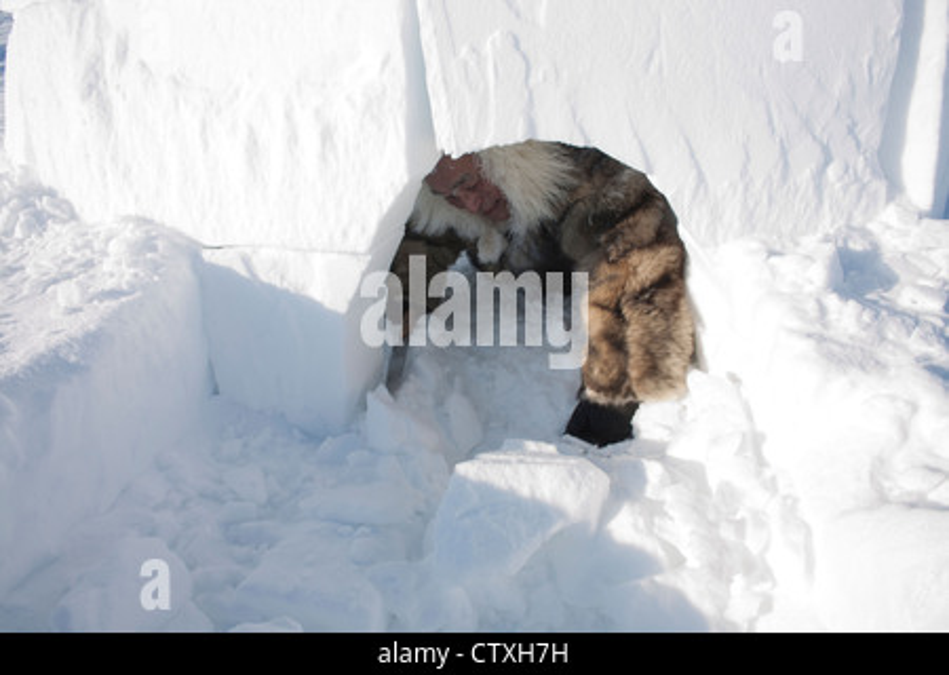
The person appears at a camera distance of two hundred thirty-three centimetres.
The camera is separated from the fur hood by two hundred twenty-three centimetres.
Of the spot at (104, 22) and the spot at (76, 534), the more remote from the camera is the spot at (104, 22).
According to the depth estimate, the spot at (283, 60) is one hundred seventy-six centimetres from the camera.
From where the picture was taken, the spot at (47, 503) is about one hundred fifty centimetres away.
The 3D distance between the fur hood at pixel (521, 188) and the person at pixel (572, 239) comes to twenty-three centimetres.
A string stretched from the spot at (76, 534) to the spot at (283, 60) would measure one hundred seven centimetres.
